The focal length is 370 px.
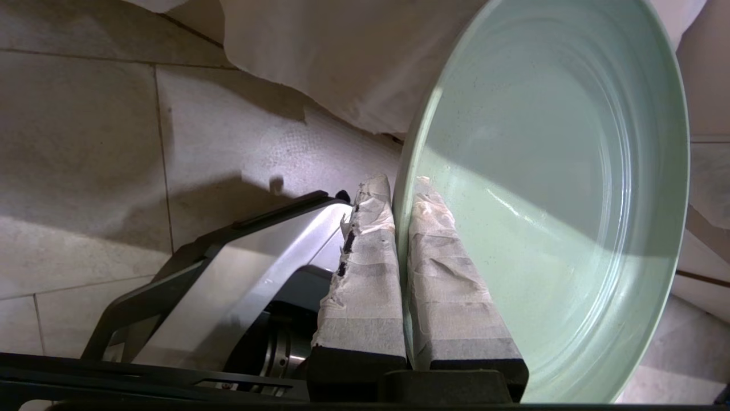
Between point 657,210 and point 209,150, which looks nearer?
point 657,210

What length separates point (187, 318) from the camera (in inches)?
16.14

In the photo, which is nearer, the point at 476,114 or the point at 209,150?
the point at 476,114

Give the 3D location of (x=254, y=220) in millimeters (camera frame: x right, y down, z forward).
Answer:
(-137, 11, 452)

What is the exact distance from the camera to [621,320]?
0.194 m

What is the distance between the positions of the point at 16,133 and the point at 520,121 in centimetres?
62.5

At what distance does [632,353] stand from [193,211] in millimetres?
607

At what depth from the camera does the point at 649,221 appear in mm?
196

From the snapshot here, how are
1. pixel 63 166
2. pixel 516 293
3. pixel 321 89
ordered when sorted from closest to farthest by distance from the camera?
pixel 516 293 < pixel 321 89 < pixel 63 166

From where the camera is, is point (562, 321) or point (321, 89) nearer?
point (562, 321)

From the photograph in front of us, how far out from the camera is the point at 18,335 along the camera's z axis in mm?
524

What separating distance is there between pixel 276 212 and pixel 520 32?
1.181 ft

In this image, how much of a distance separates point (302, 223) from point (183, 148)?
281 mm

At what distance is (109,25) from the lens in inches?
20.28

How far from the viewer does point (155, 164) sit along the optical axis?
0.576m

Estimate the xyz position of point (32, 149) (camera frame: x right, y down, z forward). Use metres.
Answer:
(-0.453, -0.083, 0.499)

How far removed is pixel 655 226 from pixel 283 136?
0.581 metres

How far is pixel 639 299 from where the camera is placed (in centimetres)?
19.4

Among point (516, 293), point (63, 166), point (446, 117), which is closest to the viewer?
point (446, 117)

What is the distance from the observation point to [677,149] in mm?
184

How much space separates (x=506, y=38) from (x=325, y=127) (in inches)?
22.47

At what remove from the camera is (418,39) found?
31.0 cm

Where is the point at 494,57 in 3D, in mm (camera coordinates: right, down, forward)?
(54, -66, 158)
